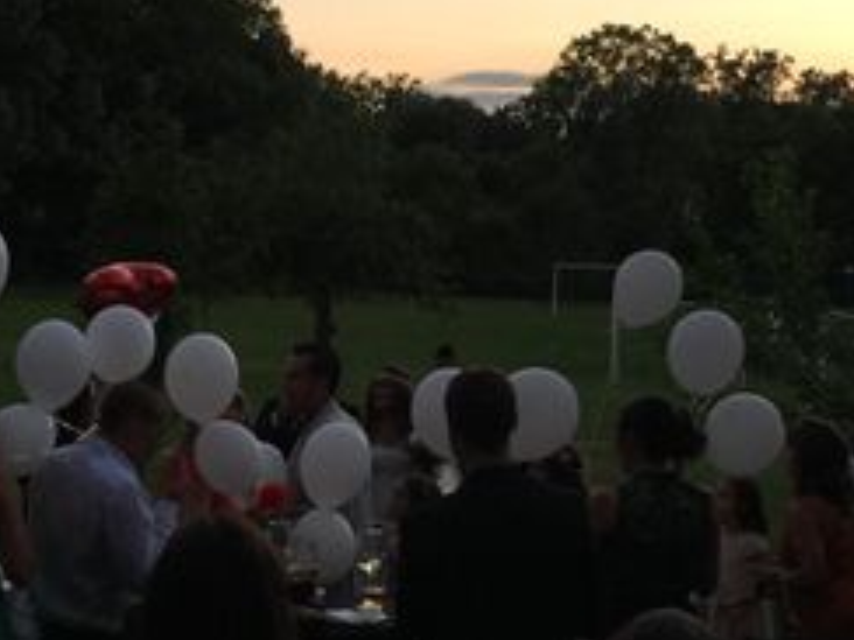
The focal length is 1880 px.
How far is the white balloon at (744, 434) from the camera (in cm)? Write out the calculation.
Endpoints: (744, 390), (744, 477)
Physical span ≈ 32.8 cm
Span in pixels = 477 − 390 = 87 px
Distance from the camera = focal length × physical span ÷ span in pixels = 1880 × 32.8 ÷ 87 = 708.8 cm
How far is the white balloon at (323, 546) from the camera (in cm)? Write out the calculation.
Endpoints: (322, 508), (322, 584)
Physical span ≈ 26.3 cm
Span in pixels = 584 − 508 = 76 px
Distance from the camera = focal length × physical span ÷ span in pixels = 1880 × 26.3 ÷ 76 = 650.6 cm
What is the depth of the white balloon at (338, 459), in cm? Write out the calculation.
Endpoints: (336, 419), (336, 510)
Physical span ≈ 32.5 cm
Span in pixels = 510 − 419 = 91 px
Distance from the camera = focal length × physical span ÷ span in pixels = 1880 × 32.5 ÷ 91 = 671.4 cm
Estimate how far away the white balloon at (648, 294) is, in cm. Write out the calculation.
Endpoints: (646, 249), (646, 328)
Physical span ≈ 33.6 cm
Span in pixels = 328 − 249 = 79 px
Distance from the camera = focal length × physical span ÷ span in pixels = 1880 × 33.6 ÷ 79 = 799.6 cm
